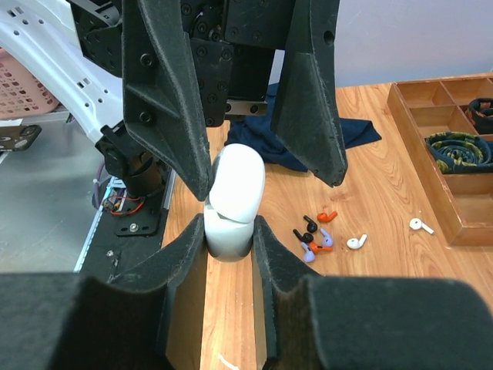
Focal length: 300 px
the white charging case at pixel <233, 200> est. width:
2.0 cm
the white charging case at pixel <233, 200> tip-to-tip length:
4.8 cm
